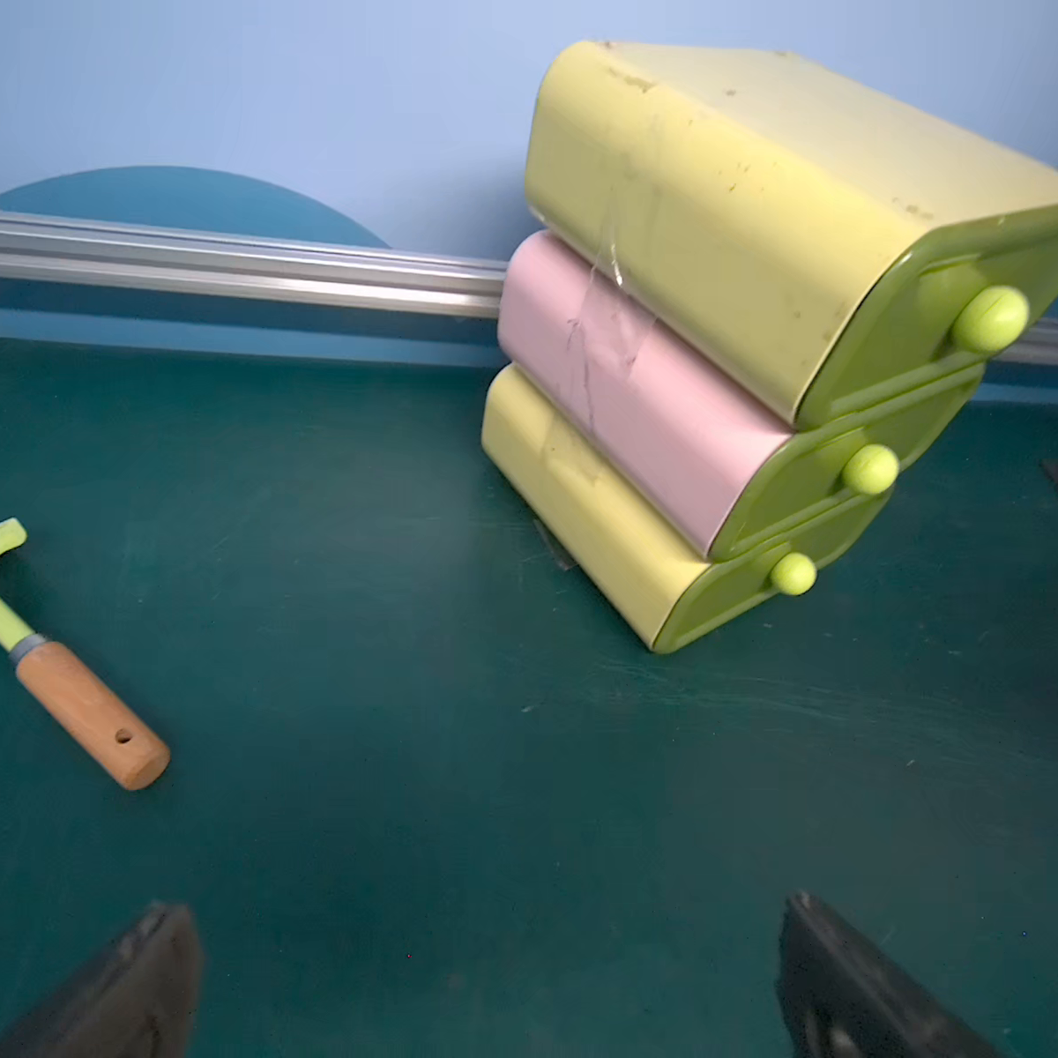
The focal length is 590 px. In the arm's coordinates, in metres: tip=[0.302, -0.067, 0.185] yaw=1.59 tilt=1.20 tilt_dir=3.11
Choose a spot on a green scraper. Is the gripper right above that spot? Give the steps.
Green scraper: at (17, 631)
Where the gripper would land: (424, 1026)
Error right in the picture ≈ -0.198 m
Error up in the picture ≈ 0.131 m
Picture right, in the arm's axes = (cos(yaw), sin(yaw)) = (cos(1.59), sin(1.59)) = (-0.019, 1.000)
Picture up, in the arm's axes = (-sin(yaw), cos(yaw)) = (-1.000, -0.019)
Move = error right × picture right + error up × picture up = -0.198 × (-0.019, 1.000) + 0.131 × (-1.000, -0.019) = (-0.127, -0.200) m
Goal = tip + move = (0.302, -0.067) + (-0.127, -0.200) = (0.175, -0.267) m
Distance to move = √((-0.127)² + (-0.200)²) = 0.237 m
Lined up (within 0.02 m)? 0.237 ≥ 0.02, so no
